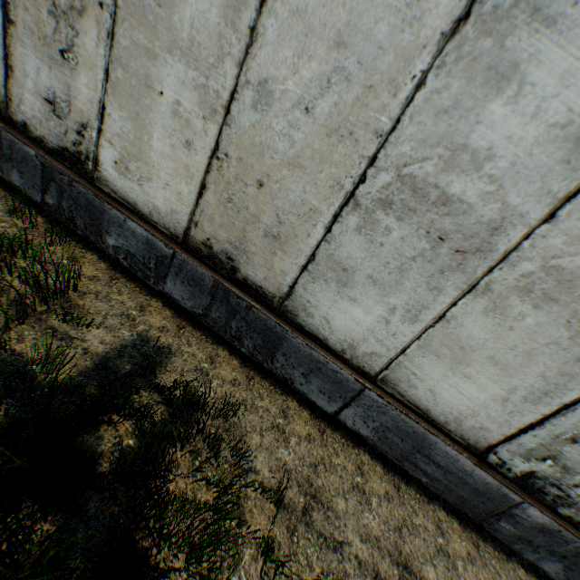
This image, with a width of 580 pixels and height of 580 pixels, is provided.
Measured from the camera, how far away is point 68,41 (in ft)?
8.59

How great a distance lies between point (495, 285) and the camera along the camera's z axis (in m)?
2.19

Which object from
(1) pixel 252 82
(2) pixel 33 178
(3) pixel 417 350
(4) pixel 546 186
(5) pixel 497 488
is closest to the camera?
(4) pixel 546 186

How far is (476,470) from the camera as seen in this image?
2855mm

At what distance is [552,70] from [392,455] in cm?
342

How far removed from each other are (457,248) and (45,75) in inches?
162

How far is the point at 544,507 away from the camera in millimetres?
2789

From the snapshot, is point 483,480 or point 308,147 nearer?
point 308,147

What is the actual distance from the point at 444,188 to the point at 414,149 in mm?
348

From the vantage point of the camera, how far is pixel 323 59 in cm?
202

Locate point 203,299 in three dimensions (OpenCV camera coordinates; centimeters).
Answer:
(-96, 11, 322)

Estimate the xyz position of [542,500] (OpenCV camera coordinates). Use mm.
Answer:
(2414, 2015, 2773)

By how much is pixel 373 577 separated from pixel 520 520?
1687 mm

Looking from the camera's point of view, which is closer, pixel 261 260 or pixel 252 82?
pixel 252 82

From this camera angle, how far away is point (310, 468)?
2.86m

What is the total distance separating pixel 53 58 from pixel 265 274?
112 inches

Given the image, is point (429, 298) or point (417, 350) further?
point (417, 350)

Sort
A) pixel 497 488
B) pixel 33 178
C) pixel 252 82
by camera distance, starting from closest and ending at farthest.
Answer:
pixel 252 82 < pixel 497 488 < pixel 33 178

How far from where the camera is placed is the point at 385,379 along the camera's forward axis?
9.36 ft

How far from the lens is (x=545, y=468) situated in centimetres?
264

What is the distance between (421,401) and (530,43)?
9.00ft

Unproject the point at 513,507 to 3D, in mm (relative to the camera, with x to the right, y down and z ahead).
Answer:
(2210, 2147, 2869)

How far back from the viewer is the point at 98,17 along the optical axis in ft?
8.02
